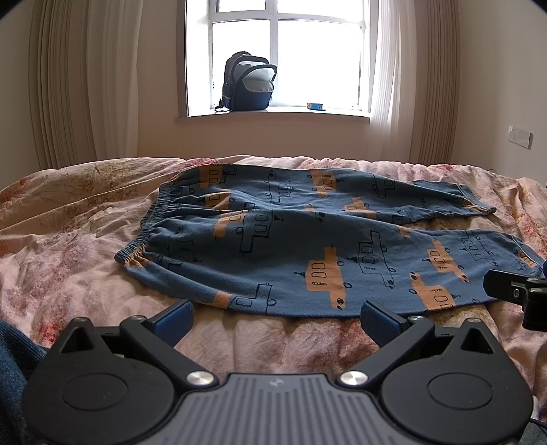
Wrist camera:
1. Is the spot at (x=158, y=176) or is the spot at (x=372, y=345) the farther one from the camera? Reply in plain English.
From the camera's viewpoint, the farther of the spot at (x=158, y=176) and the spot at (x=372, y=345) is the spot at (x=158, y=176).
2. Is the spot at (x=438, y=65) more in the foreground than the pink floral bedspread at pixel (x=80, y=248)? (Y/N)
N
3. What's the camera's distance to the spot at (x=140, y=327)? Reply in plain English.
The spot at (x=140, y=327) appears at a camera distance of 8.2cm.
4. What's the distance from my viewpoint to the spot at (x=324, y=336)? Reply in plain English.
The spot at (x=324, y=336) sits 21.3cm from the camera.
